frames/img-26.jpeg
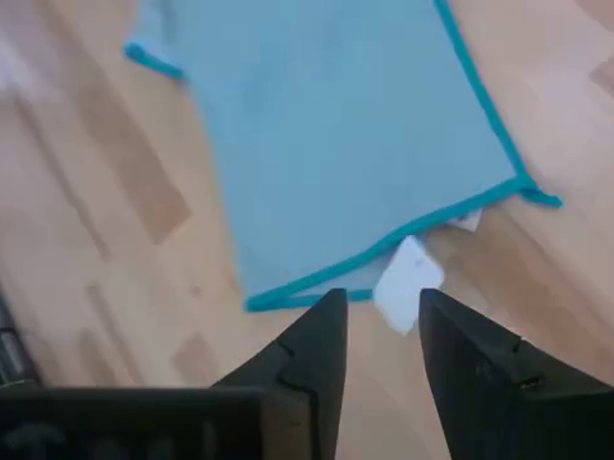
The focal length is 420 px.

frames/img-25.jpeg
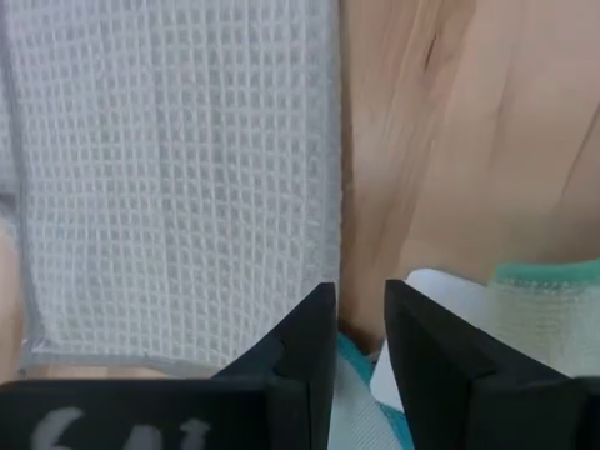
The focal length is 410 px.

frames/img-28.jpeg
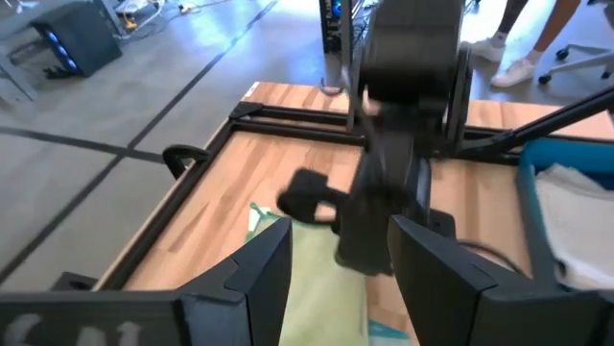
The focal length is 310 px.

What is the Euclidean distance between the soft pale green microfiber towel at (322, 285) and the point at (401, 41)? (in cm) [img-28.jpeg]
33.1 centimeters
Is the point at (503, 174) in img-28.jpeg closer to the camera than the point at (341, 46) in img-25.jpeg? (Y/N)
N
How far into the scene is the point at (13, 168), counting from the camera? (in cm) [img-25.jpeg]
22.5 centimeters
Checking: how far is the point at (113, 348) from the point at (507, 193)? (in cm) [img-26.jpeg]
32.8 centimeters
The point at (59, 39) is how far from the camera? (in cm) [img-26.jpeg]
40.2 centimeters
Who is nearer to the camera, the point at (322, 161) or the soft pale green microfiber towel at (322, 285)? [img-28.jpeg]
the soft pale green microfiber towel at (322, 285)
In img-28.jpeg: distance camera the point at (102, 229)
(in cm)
162.9 centimeters
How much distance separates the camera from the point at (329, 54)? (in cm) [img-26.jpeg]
26.9 centimeters
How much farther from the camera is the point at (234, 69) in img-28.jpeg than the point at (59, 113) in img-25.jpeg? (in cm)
247.8 centimeters
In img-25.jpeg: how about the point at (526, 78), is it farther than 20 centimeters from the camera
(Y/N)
N
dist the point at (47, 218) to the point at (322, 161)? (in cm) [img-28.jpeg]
190.0 centimeters
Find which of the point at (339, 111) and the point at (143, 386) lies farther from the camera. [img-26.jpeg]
the point at (143, 386)
